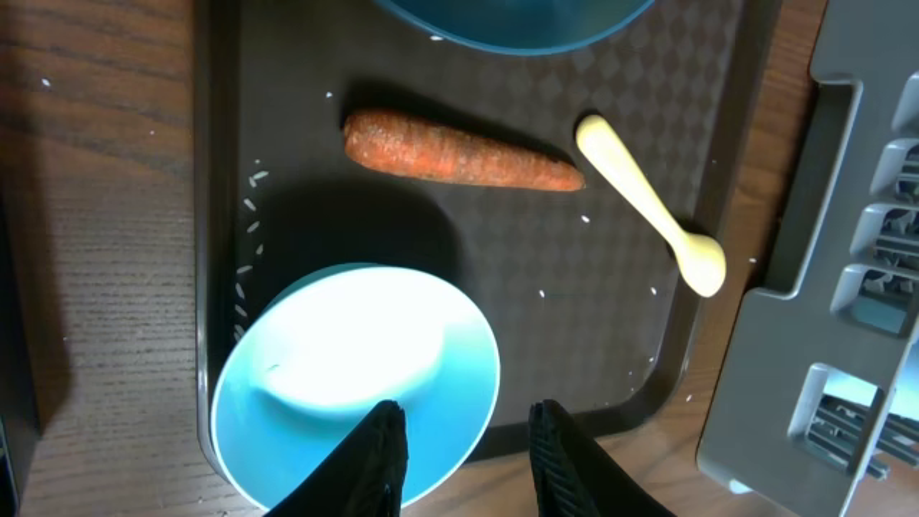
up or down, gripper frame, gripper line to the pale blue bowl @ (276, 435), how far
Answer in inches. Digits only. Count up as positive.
-3.8
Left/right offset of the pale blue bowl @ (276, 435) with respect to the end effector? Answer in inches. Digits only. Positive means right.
-3.4
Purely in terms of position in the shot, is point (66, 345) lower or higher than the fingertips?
higher
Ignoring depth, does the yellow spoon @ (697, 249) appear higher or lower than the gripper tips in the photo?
higher
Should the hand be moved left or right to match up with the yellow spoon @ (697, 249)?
right
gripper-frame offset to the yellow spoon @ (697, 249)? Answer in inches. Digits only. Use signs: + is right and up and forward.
5.8, -2.0, 7.7
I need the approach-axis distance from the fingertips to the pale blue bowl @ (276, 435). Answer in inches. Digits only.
3.4
